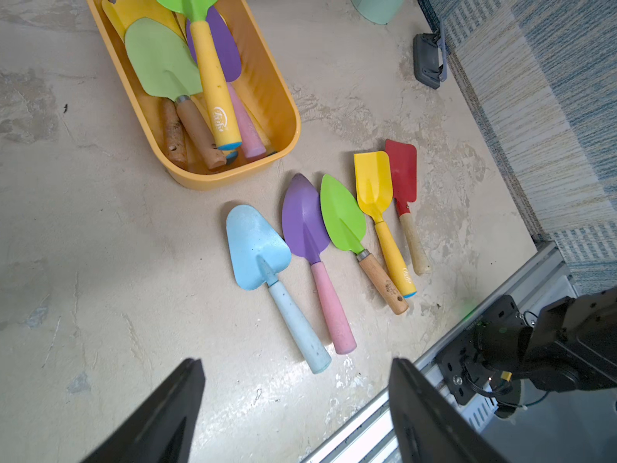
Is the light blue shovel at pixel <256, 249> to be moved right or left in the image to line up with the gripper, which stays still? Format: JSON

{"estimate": "right"}

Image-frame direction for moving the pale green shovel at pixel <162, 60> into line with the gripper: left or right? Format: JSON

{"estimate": "right"}

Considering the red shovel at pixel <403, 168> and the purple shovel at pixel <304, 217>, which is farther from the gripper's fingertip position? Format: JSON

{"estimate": "red shovel"}

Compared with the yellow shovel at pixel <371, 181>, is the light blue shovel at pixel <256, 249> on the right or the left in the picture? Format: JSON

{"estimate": "left"}

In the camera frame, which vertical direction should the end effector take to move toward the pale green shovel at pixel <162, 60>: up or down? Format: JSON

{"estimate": "up"}

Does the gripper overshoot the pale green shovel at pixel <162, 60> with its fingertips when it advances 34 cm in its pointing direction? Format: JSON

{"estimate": true}

